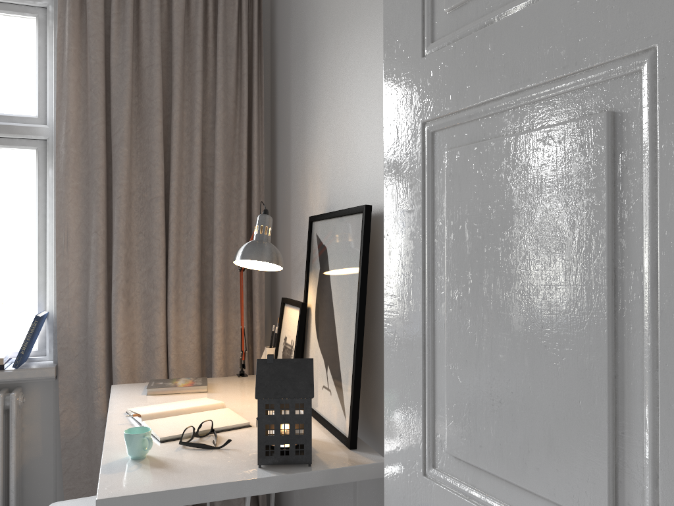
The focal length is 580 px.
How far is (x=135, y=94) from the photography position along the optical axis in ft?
7.95

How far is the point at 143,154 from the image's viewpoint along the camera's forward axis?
94.8 inches

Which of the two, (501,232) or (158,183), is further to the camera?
(158,183)

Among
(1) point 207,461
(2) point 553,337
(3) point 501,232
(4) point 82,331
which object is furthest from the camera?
(4) point 82,331

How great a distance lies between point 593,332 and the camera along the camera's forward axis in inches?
27.7

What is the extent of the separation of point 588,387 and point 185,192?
2.04 metres

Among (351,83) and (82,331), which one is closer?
(351,83)

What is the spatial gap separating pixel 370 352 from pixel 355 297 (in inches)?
6.8

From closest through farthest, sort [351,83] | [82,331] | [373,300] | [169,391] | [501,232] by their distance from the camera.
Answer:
[501,232] < [373,300] < [351,83] < [169,391] < [82,331]

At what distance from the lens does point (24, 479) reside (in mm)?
2346

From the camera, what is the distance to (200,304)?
97.2 inches

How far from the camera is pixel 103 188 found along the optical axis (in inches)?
91.8

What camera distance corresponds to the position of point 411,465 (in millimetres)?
1030

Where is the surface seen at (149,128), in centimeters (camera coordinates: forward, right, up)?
(240, -77, 50)

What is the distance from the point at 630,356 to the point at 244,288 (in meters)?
1.98

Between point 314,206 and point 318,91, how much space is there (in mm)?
394

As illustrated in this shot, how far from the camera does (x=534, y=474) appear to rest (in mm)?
785

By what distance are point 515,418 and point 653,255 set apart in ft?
1.00

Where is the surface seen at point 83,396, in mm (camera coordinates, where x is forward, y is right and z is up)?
(2345, -1020, -583)

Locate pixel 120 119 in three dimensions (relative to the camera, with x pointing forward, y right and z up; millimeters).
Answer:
(2334, -867, 525)

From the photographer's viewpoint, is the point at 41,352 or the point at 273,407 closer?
the point at 273,407

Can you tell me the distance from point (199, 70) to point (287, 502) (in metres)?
1.84

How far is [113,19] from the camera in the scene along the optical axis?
2353 mm
